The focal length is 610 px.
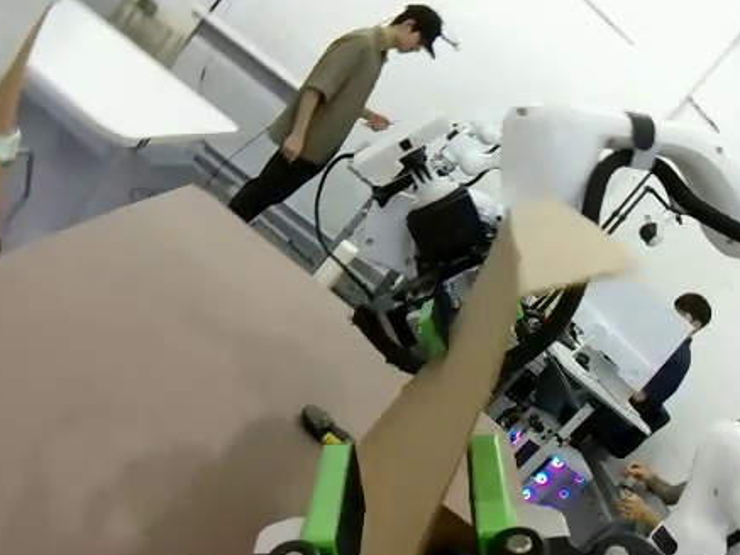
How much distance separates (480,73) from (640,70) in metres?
1.121

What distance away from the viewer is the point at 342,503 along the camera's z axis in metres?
0.129

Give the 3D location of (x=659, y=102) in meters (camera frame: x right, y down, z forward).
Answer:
(1.968, -1.227, 3.782)

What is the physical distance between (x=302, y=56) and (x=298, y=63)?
0.051 meters

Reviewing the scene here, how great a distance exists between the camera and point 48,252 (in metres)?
0.455

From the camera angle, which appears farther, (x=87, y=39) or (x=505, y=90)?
(x=505, y=90)

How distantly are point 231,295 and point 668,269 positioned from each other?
3740 millimetres

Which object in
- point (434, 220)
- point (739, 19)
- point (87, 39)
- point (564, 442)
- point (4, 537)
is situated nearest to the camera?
point (4, 537)

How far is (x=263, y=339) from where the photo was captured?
0.607 meters

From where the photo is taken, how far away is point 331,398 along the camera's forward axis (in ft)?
1.986

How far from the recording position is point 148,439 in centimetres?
37.7

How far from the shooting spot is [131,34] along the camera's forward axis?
12.569 feet

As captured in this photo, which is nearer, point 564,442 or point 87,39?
point 87,39

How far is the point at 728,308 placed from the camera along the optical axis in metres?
3.547

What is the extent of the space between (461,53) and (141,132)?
132.58 inches

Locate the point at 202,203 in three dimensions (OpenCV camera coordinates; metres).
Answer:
(-0.222, -0.098, 0.789)

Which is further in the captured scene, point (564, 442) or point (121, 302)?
point (564, 442)

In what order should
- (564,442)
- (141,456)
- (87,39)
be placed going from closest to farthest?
(141,456) → (87,39) → (564,442)

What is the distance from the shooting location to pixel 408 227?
450mm

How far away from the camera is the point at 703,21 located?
3.601 m

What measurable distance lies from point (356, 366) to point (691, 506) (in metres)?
0.515

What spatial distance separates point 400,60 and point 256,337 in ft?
11.793

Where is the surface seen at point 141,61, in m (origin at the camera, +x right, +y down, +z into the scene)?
(-0.496, -0.467, 1.213)
